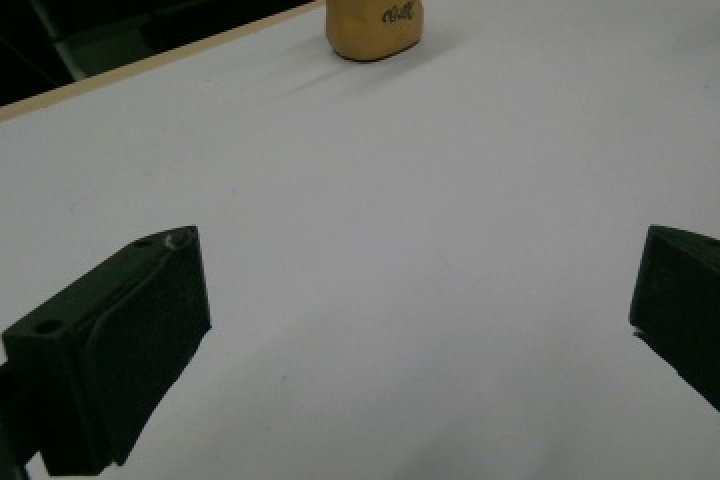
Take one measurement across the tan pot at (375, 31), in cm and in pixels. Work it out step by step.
Physical size ≈ 8.2 cm
Edges: (327, 31), (423, 31)
Apparent size = 423 - 327 = 96 px
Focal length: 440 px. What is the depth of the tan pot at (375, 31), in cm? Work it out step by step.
Distance from the camera = focal length * physical size / apparent size = 440 * 8.2 / 96 = 37.6 cm
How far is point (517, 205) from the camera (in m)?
0.217
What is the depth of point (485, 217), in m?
0.212
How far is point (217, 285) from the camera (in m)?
0.192
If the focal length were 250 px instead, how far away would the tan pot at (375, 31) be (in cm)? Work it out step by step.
Distance from the camera = focal length * physical size / apparent size = 250 * 8.2 / 96 = 21.4 cm
